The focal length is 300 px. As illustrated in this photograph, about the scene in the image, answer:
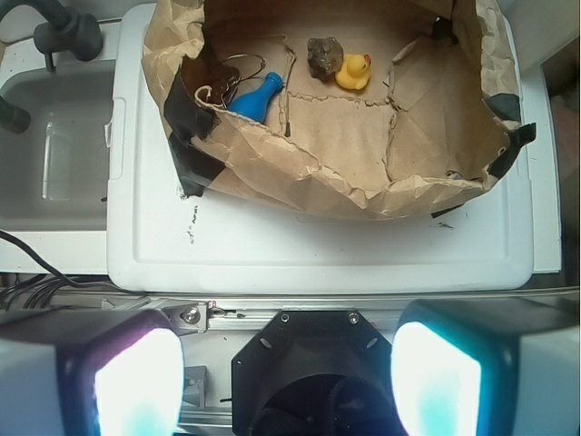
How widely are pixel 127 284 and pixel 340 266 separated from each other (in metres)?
0.20

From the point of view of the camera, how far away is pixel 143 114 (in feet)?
0.93

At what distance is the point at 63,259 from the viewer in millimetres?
282

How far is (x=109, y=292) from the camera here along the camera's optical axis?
28.0cm

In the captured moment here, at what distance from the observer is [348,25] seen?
27.9 centimetres

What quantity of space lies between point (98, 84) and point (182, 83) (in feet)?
0.82

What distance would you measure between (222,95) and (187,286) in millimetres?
180

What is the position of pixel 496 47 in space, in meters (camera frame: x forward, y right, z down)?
(0.173, 0.139, -0.110)

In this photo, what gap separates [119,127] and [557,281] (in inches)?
17.79

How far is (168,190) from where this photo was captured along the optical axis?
0.28 metres

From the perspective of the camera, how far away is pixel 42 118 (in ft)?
1.18

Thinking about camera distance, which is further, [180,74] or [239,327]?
[239,327]

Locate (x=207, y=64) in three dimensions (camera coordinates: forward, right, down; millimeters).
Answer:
(284, -66, -153)

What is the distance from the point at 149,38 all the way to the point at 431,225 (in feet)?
0.89

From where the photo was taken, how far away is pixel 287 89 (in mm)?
282

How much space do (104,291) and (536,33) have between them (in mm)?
484

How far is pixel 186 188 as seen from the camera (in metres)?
0.27

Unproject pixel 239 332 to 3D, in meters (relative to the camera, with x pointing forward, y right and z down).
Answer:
(0.270, -0.033, 0.100)

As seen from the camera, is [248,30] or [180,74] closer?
[180,74]

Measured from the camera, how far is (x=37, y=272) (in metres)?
0.28
